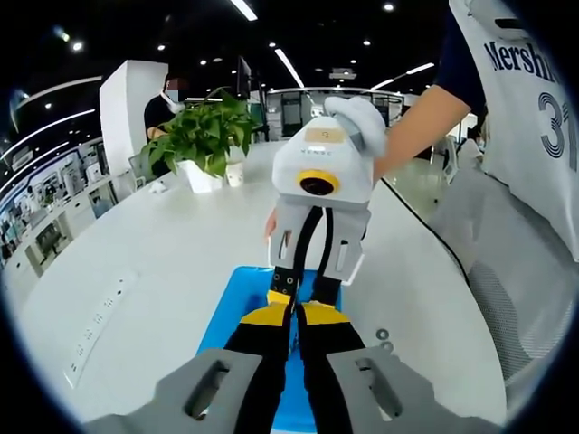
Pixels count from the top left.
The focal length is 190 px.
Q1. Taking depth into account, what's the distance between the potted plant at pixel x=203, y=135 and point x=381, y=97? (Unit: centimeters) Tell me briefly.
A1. Just about 598.0 cm.

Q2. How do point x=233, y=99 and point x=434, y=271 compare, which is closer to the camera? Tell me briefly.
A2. I'd say point x=434, y=271.

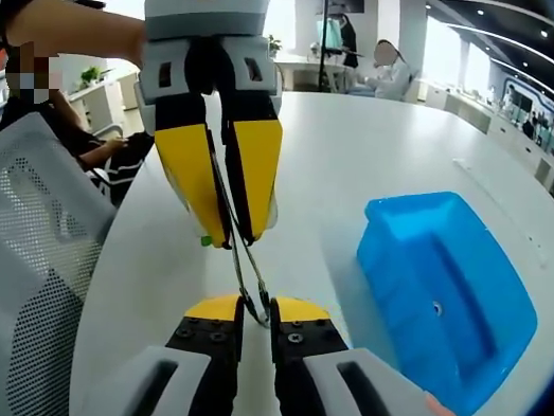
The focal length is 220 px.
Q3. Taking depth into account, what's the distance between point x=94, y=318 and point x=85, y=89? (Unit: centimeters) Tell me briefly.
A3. Just about 359.9 cm.

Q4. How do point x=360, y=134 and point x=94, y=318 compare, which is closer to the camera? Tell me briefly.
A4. I'd say point x=94, y=318.

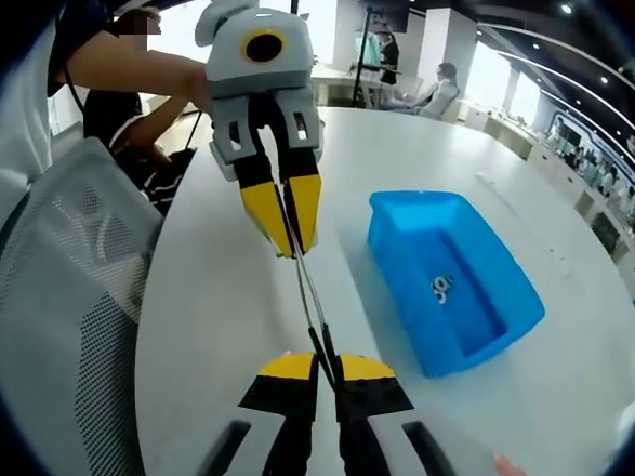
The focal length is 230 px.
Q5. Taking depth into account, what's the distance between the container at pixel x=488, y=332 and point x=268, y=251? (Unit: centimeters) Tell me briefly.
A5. Just about 22.8 cm.

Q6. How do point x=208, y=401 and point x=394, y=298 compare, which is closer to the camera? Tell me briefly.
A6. I'd say point x=208, y=401.

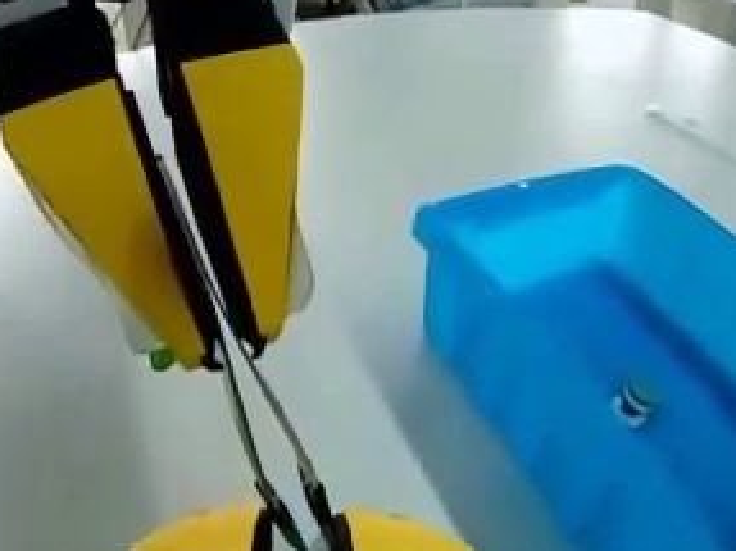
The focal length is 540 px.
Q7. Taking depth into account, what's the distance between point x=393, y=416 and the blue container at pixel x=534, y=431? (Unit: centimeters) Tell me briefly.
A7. Just about 5.1 cm.

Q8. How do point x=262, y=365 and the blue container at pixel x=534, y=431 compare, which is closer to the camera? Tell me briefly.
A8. I'd say the blue container at pixel x=534, y=431.

